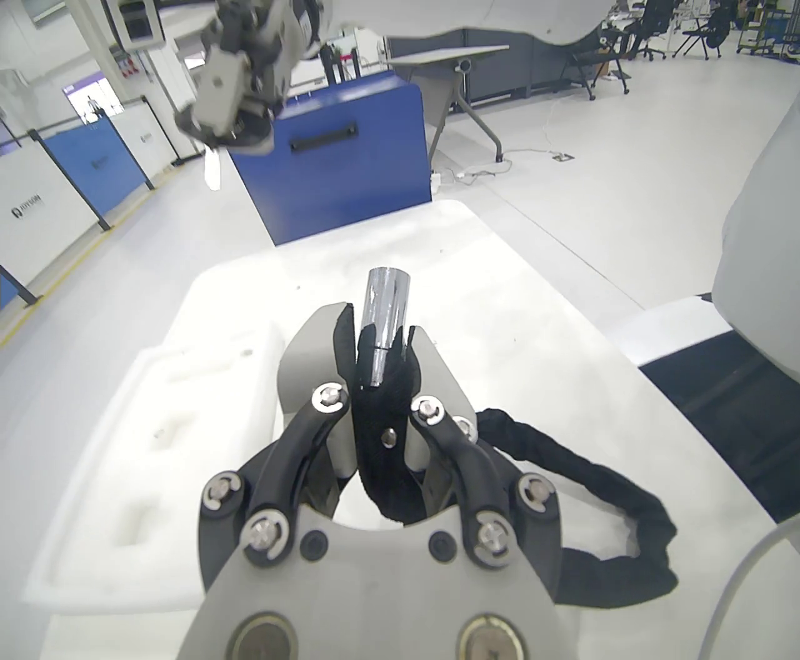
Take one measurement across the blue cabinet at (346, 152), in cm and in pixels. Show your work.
Real size ~ 40.1 cm
Edges: (243, 183), (424, 130)
Size in the image = sqrt((424 - 243)**2 + (183 - 130)**2) = 189 px
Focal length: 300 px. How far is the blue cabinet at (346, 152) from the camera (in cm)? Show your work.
Distance = focal length * real size / size in the image = 300 * 40.1 / 189 = 63.7 cm
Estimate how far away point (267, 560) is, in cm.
5.4
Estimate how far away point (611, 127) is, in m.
2.42
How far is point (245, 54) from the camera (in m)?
0.17
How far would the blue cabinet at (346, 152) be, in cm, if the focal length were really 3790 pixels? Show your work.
Distance = focal length * real size / size in the image = 3790 * 40.1 / 189 = 804.1 cm
